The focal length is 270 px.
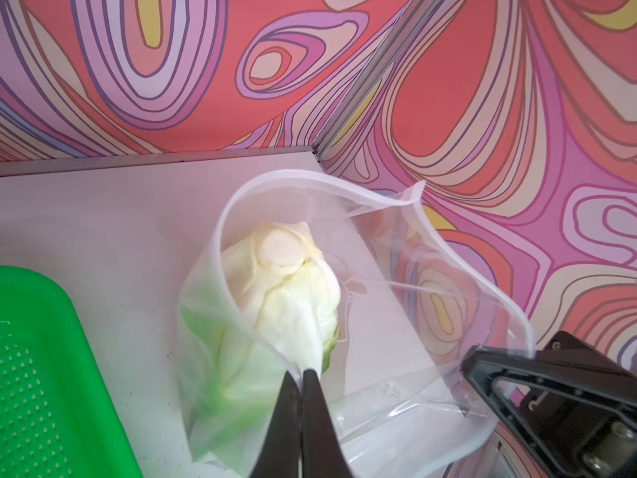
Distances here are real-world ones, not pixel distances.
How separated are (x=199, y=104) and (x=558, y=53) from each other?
582 mm

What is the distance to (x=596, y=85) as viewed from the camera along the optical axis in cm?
41.3

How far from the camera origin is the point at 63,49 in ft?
0.983

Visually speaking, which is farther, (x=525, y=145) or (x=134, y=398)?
(x=525, y=145)

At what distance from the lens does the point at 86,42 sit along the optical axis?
30.8 cm

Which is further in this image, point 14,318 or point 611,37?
point 611,37

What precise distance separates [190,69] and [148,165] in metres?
0.174

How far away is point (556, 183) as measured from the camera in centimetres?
46.6

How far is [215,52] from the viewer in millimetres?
408

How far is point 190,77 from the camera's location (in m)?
0.416

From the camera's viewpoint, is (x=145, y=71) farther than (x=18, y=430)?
Yes

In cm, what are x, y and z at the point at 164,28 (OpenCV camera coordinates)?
(-21.0, -26.8, 34.3)

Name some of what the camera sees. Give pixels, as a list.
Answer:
- full bag [390, 417]

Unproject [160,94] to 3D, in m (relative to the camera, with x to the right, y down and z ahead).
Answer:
(-0.258, -0.220, 0.411)

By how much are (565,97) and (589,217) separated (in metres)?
0.177

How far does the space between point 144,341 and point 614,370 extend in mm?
441

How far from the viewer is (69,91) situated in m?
0.335

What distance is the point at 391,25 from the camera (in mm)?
555
